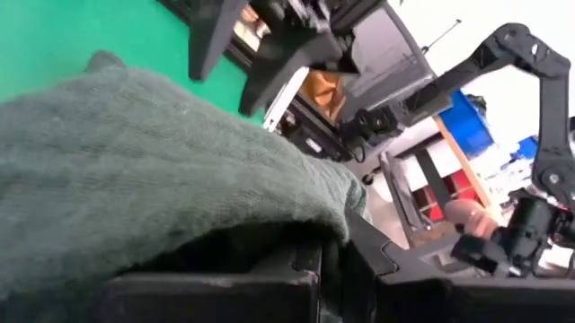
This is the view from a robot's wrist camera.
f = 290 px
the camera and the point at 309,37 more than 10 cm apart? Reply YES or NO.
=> YES.
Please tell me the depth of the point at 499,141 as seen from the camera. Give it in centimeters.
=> Maybe 191.9 cm.
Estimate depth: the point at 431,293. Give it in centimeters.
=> Its depth is about 3.8 cm.
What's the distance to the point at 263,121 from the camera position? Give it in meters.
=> The camera is 0.491 m from the point at 263,121.
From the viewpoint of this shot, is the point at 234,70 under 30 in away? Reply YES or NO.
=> YES.
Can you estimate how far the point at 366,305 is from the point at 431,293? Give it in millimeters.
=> Around 28 mm, point to point.
